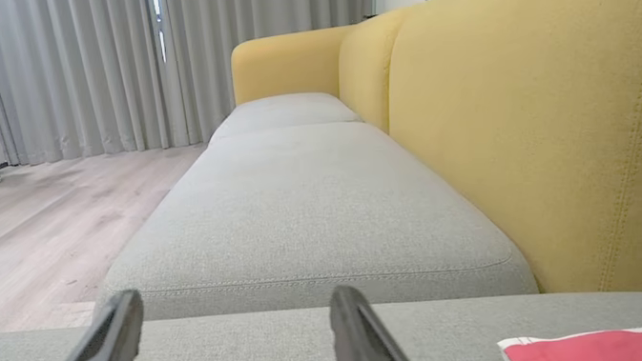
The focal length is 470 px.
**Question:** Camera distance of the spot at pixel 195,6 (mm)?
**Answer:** Its depth is about 3480 mm.

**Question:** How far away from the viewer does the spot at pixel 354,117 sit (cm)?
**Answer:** Roughly 176.3 cm from the viewpoint.

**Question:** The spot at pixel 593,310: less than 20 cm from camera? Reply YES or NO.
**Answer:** NO

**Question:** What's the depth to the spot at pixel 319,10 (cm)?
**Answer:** 356.8 cm, roughly.

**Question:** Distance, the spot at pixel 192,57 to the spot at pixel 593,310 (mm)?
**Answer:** I get 3501 mm.

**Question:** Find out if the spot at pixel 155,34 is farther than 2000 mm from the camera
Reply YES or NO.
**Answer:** YES

